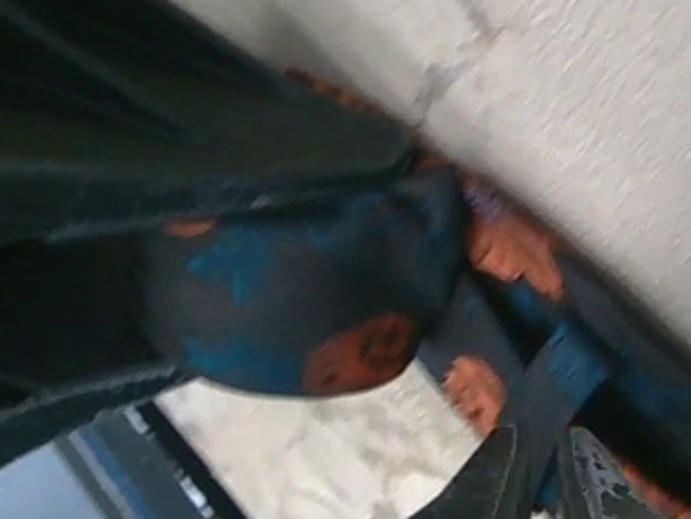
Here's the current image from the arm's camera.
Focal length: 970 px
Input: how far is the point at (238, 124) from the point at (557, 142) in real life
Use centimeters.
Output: The distance is about 6.0 cm.
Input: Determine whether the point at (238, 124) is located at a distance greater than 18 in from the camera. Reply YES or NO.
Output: NO.
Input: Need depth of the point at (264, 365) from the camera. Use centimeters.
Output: I'd estimate 19.1 cm.
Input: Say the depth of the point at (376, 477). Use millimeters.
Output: It's 283 mm away.
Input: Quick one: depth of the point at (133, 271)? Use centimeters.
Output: It's roughly 19.9 cm from the lens.
